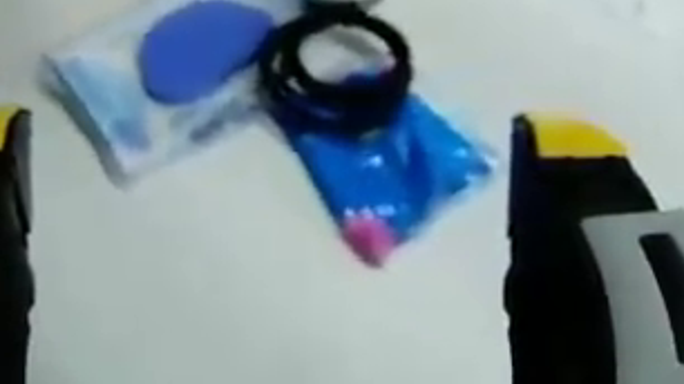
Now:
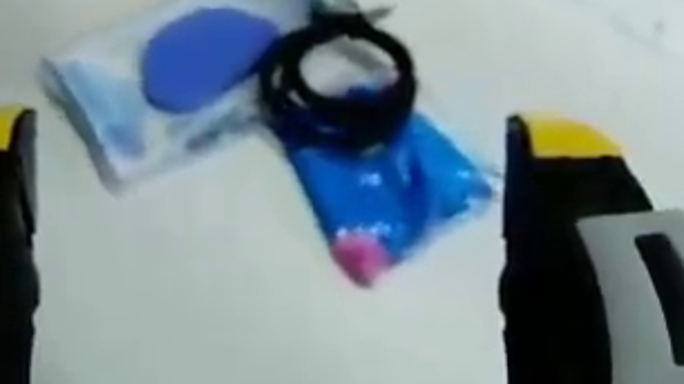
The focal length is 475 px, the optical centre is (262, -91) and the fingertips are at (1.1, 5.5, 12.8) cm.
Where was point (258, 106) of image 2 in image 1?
[257, 94]
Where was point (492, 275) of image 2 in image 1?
[497, 273]
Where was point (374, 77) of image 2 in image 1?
[370, 63]
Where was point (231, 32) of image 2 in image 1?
[226, 23]
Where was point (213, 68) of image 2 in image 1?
[210, 59]
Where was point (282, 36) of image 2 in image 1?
[278, 27]
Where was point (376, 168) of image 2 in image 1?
[377, 150]
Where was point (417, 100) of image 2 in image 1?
[412, 83]
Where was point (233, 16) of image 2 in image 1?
[227, 8]
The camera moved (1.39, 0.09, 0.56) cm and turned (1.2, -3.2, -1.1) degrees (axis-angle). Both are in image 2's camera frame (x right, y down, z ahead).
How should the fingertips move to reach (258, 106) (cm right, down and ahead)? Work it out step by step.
Match in image 1: (257, 94)
Lens distortion: small
With the camera's turn undone = (257, 94) rotated by (-1.2, 3.2, 1.1) degrees = (280, 106)
Parallax in x = 280 - 258 = 22 px
Pixels from centre = 280 - 262 = 18 px
Depth = (focal length · move right - pixels from centre · move ahead) / parallax = (475 · 1.39 - 18 · 0.56) / 22 = (660.25 - 10.08) / 22 = 650.17 / 22 = 29.6 cm
Right of the camera ≈ -0.3 cm
Down from the camera ≈ 13.0 cm
Offset = (right, down, depth) - fingertips = (-0.3, 13.0, 29.6) - (1.1, 5.5, 12.8) = (-1.4, 7.5, 16.8) cm
Between the fingers? no
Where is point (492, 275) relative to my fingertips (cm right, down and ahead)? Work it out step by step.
Match in image 1: (497, 273)
Lens distortion: too large to triangulate
Estimated depth ≈ 18.1 cm
Right of the camera ≈ 12.8 cm
Down from the camera ≈ 20.4 cm
Offset = (right, down, depth) - fingertips = (12.8, 20.4, 18.1) - (1.1, 5.5, 12.8) = (11.7, 14.9, 5.3) cm
Between the fingers? no
